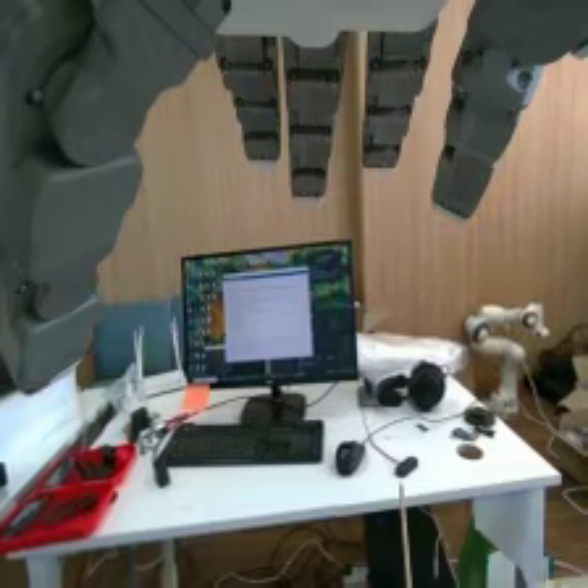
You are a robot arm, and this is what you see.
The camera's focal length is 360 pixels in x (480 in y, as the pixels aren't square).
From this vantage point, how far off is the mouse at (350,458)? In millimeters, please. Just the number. 864
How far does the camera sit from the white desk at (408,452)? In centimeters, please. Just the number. 91.0
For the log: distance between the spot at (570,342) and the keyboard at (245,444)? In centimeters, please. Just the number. 311.1
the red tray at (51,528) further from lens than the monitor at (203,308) no
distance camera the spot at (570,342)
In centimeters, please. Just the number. 295.3
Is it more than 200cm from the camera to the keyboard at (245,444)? no
